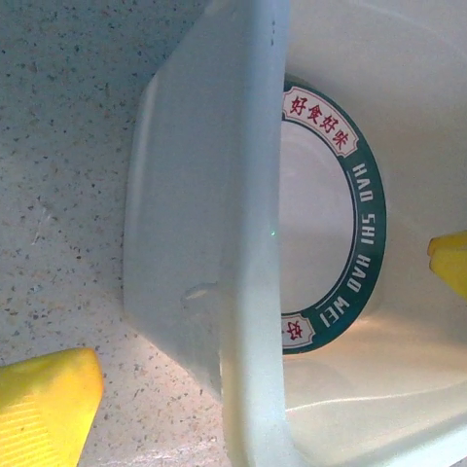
Q1. fingertips to the top plate at column 335, row 215, forward component along the gripper's pointing direction only? Reply in plain English.
A1. Along where the gripper points, the separation between its tips and the top plate at column 335, row 215 is 210mm.

Q2. How big is the sideways gap from the hand to the top plate at column 335, row 215, and which way? Reply in plain English.
A2. For the fingers to line up with the top plate at column 335, row 215, the hand should shift 38mm right.

